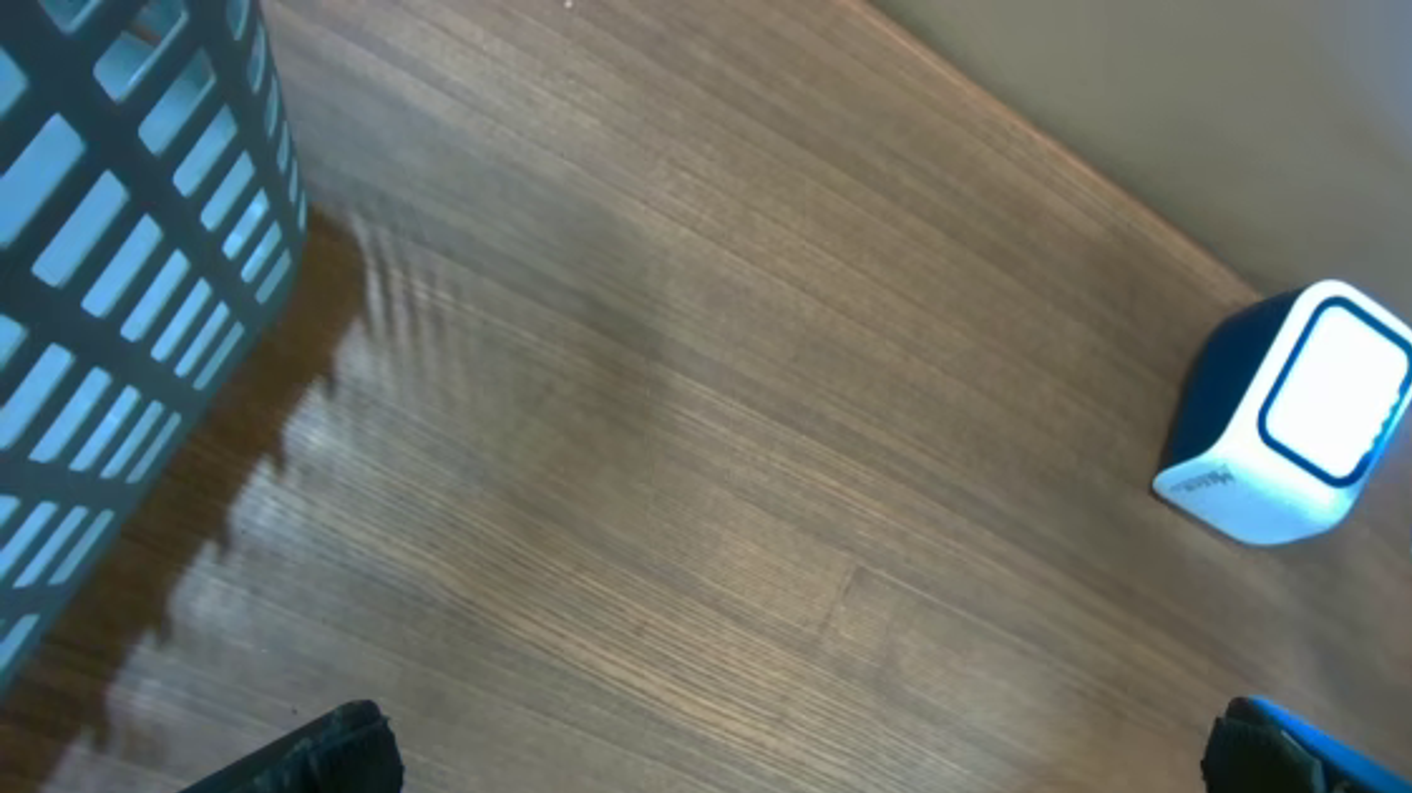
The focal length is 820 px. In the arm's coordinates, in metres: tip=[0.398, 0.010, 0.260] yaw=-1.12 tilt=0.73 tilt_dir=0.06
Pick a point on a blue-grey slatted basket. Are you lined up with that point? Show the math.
Blue-grey slatted basket: pixel (154, 205)
Spot straight below the gripper: (601, 659)
Offset right in the image ≈ -0.128 m
Offset up in the image ≈ 0.115 m
Image right, in the arm's axes = (cos(yaw), sin(yaw)) = (cos(-1.12), sin(-1.12)) = (0.436, -0.900)
Image up, in the arm's axes = (-sin(yaw), cos(yaw)) = (0.900, 0.436)
Move = offset right × image right + offset up × image up = -0.128 × (0.436, -0.900) + 0.115 × (0.900, 0.436) = (0.048, 0.165) m
New position = tip + move = (0.398, 0.010) + (0.048, 0.165) = (0.446, 0.175) m
Length of the move = √(0.048² + 0.165²) = 0.172 m
Lined up (within 0.02 m)? 0.172 ≥ 0.02, so no
